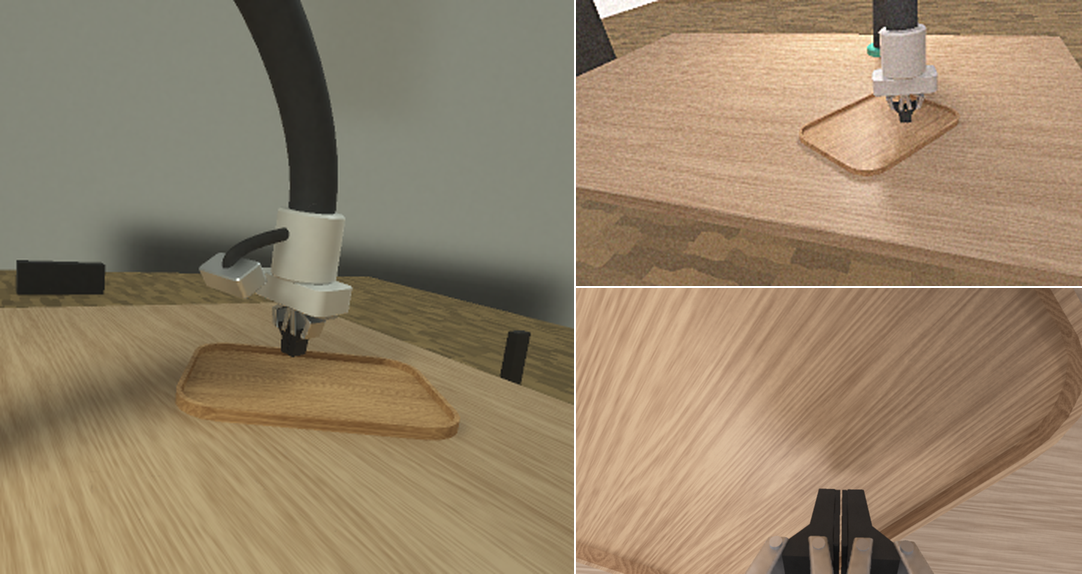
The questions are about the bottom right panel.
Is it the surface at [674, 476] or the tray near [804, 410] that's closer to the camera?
tray near [804, 410]

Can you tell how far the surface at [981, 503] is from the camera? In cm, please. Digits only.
16.0

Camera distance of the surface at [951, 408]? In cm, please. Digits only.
12.0

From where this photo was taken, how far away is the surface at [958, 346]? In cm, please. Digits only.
10.4

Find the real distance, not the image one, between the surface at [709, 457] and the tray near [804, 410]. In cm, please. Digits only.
5.7

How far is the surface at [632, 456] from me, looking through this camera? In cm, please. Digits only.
13.3

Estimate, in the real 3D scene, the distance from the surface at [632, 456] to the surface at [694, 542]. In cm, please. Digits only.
7.3

